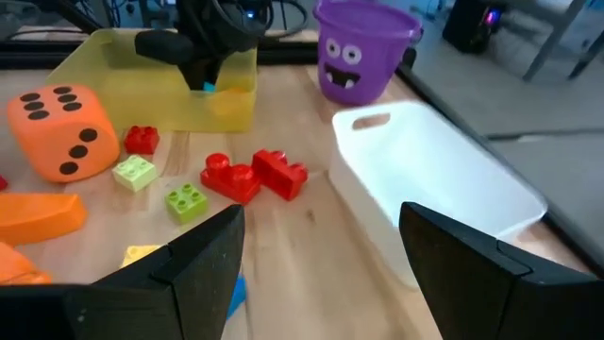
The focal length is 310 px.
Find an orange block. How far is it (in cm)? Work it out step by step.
Position in the image: (41, 216)
Endpoints: (43, 194), (43, 240)
Span in pixels = 240 − 194 = 46 px
Physical span ≈ 4.3 cm
Distance from the camera = focal length × physical span / span in pixels = 310 × 4.3 / 46 = 29.0 cm
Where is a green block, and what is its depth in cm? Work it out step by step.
Position in the image: (185, 199)
Endpoints: (170, 212), (202, 193)
Span in pixels = √((202 − 170)² + (212 − 193)²) = 37 px
Physical span ≈ 3.6 cm
Distance from the camera = focal length × physical span / span in pixels = 310 × 3.6 / 37 = 30.2 cm
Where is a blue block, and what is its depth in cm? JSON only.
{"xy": [242, 294], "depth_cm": 25.1}
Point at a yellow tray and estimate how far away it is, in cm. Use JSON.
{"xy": [147, 97], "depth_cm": 38.1}
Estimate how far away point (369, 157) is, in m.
0.419
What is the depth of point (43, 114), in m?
0.297
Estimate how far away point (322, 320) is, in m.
0.263
